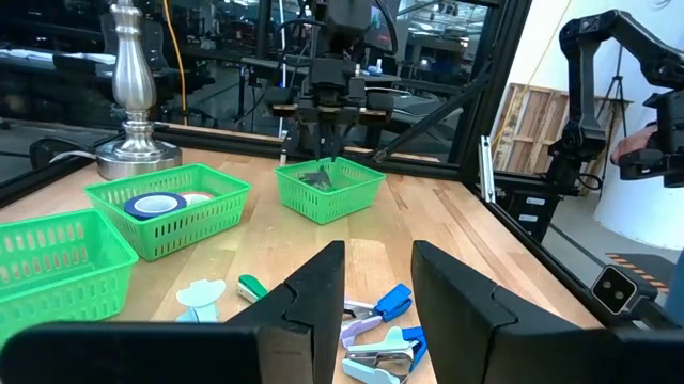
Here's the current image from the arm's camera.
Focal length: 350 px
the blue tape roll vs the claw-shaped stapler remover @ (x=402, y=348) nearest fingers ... claw-shaped stapler remover
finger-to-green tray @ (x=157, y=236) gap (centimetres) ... 33.3
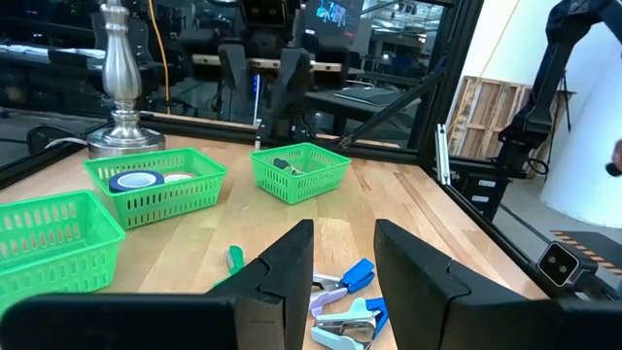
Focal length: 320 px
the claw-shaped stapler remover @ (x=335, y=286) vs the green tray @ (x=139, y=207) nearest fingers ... claw-shaped stapler remover
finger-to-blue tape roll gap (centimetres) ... 38.5
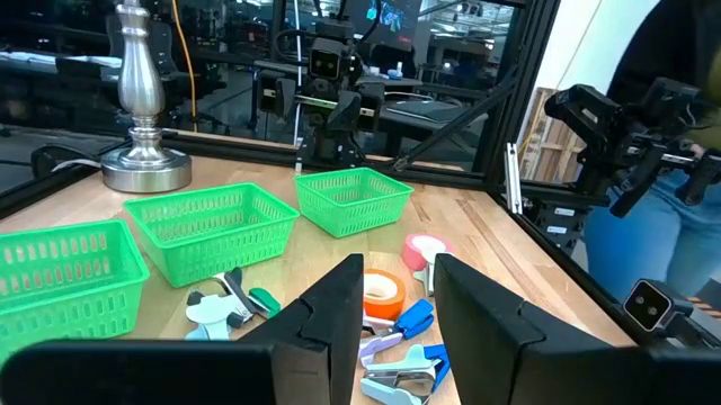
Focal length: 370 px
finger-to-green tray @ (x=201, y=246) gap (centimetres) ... 29.6
